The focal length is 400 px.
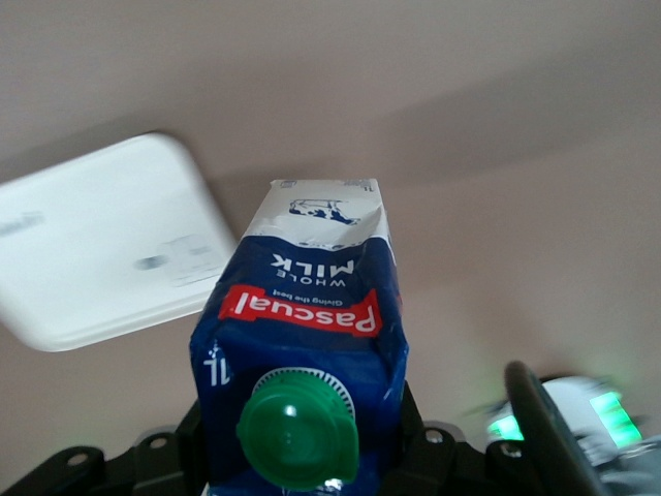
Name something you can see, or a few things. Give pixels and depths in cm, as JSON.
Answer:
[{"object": "milk", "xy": [305, 310], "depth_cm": 14.2}]

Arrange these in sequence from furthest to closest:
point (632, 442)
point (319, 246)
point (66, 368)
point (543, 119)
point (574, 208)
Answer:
point (632, 442), point (66, 368), point (574, 208), point (543, 119), point (319, 246)

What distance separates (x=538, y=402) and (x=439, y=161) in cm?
33.4

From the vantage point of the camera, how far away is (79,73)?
14.52 inches

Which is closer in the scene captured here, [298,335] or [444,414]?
[298,335]

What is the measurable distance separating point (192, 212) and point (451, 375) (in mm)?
440

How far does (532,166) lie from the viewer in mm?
437

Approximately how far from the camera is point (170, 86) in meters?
0.378

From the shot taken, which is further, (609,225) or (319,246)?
(609,225)

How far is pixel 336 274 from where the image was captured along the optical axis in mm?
169

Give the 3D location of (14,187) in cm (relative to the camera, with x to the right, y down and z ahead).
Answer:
(-33.4, -6.5, 41.5)

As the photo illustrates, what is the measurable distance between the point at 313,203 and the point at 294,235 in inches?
1.82

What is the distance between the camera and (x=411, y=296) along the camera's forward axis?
0.522 meters

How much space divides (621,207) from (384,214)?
39.3 cm

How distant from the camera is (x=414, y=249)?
0.485m

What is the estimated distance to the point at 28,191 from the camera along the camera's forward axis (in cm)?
41.8

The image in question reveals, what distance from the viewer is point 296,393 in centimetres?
11.1

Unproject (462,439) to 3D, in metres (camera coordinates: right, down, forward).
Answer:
(0.220, 0.325, 0.678)
